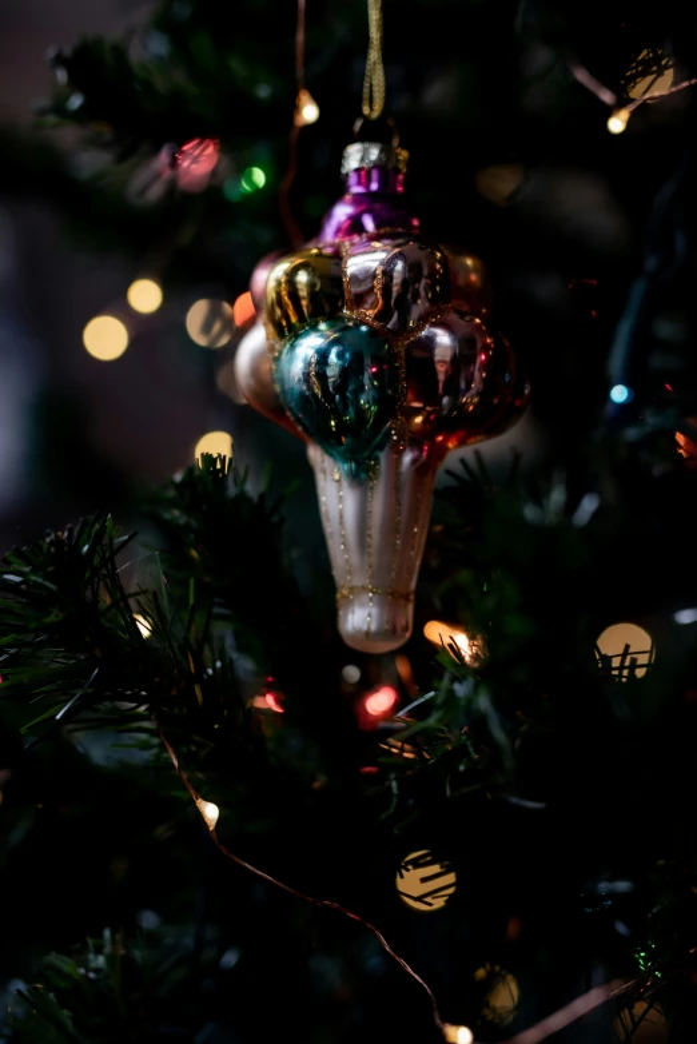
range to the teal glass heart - 27 cm
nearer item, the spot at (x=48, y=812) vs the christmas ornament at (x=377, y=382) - the christmas ornament at (x=377, y=382)
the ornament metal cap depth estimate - 30 cm
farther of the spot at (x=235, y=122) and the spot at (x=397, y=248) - the spot at (x=235, y=122)
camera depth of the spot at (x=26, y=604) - 26 cm
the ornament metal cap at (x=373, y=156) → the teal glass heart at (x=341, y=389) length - 6 cm
